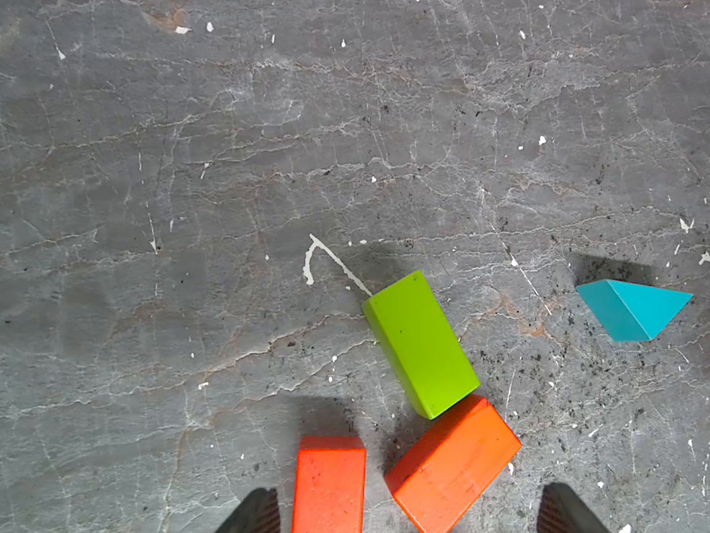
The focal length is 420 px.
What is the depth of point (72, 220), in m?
0.20
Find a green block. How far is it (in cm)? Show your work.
Pixel: (408, 320)
Opposite edges: (389, 286), (452, 405)
Apparent span = √((452 − 389)² + (405 − 286)²) = 135 px
True span ≈ 6.0 cm
Depth = focal length × true span ÷ apparent span = 420 × 6.0 ÷ 135 = 18.7 cm
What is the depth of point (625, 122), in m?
0.28
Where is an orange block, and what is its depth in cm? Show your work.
Pixel: (328, 496)
Opposite edges: (292, 524), (361, 527)
Apparent span = √((361 − 292)² + (527 − 524)²) = 69 px
True span ≈ 2.9 cm
Depth = focal length × true span ÷ apparent span = 420 × 2.9 ÷ 69 = 17.7 cm
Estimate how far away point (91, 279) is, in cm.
20.0
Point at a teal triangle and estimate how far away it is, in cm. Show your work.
Pixel: (635, 310)
Opposite edges: (627, 341), (636, 284)
Apparent span = √((636 − 627)² + (341 − 284)²) = 58 px
True span ≈ 3.1 cm
Depth = focal length × true span ÷ apparent span = 420 × 3.1 ÷ 58 = 22.4 cm
